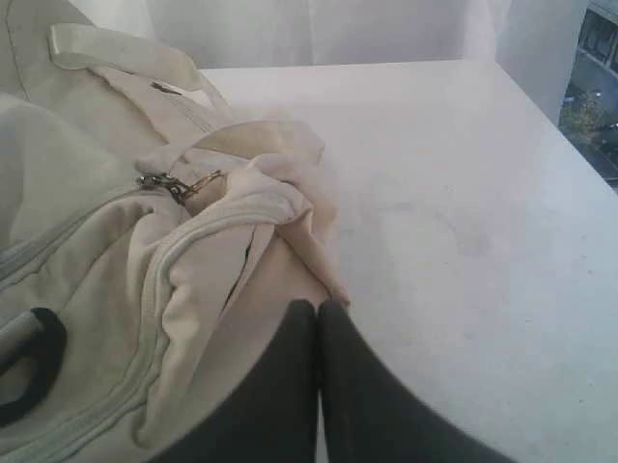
Is the pointing axis of your fingers within 30 mm of the bag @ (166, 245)? Return a boolean.
Answer: False
How far should the end effector advance along its axis to be level with the bag? I need it in mm.
Answer: 93
